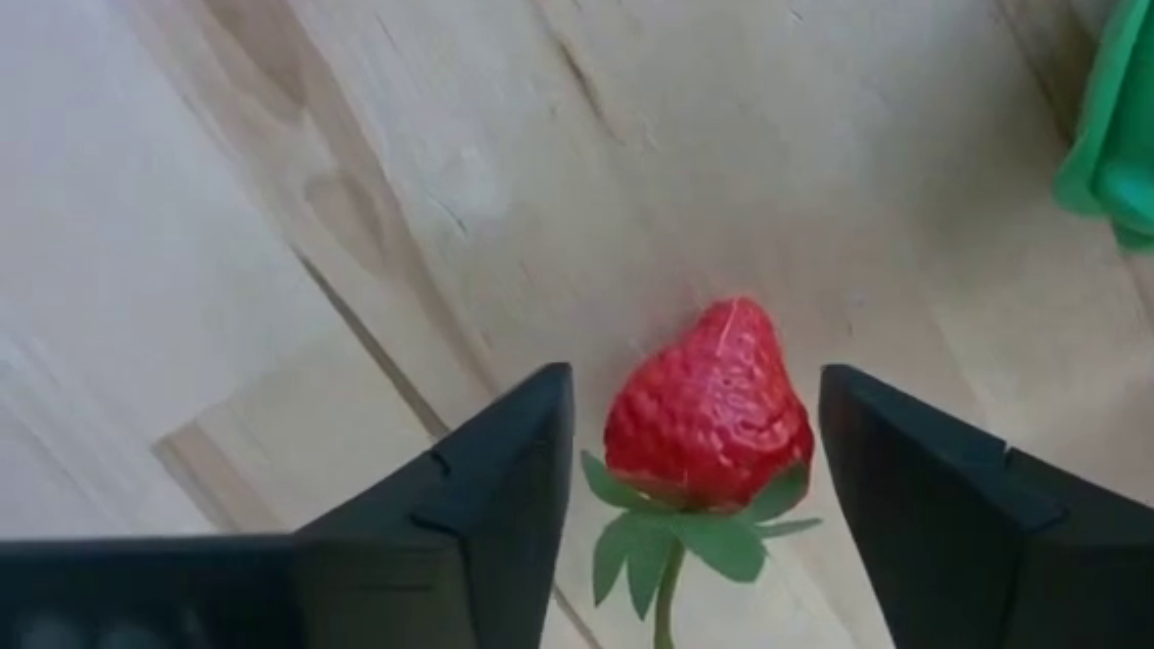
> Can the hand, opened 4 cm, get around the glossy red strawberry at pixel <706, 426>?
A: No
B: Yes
B
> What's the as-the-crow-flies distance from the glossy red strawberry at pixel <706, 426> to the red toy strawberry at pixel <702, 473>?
0.6 cm
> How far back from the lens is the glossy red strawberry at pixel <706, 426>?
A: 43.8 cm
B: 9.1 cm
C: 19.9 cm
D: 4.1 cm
B
